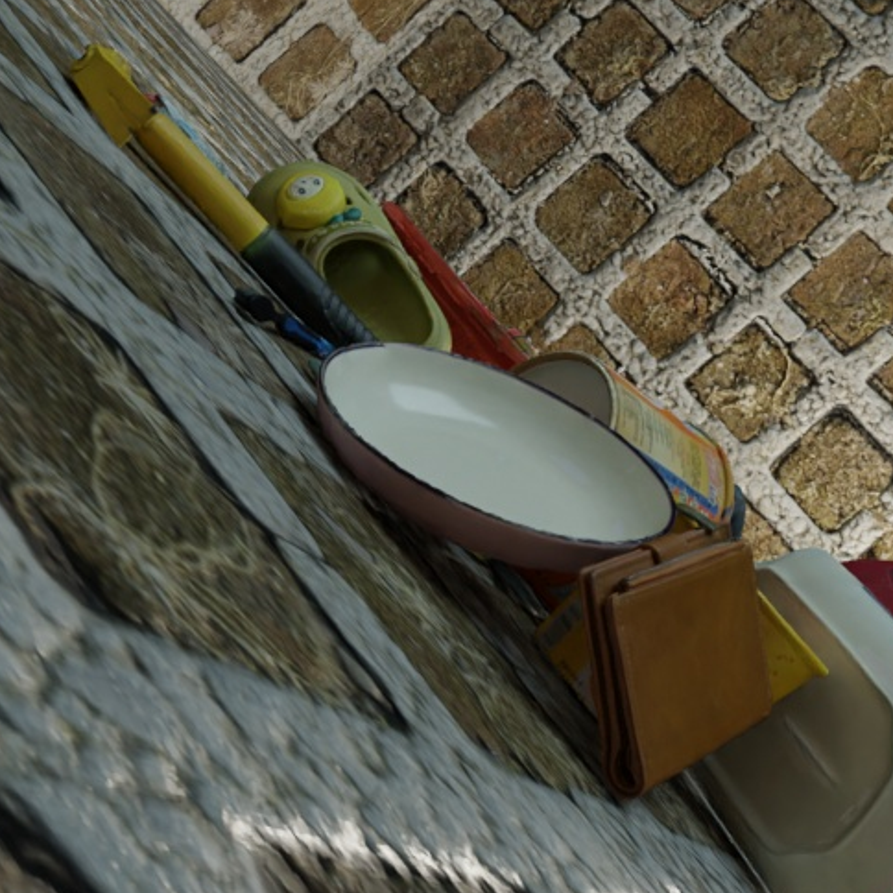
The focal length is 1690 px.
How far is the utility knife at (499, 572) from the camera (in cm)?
95.3
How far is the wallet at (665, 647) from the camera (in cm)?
79.3
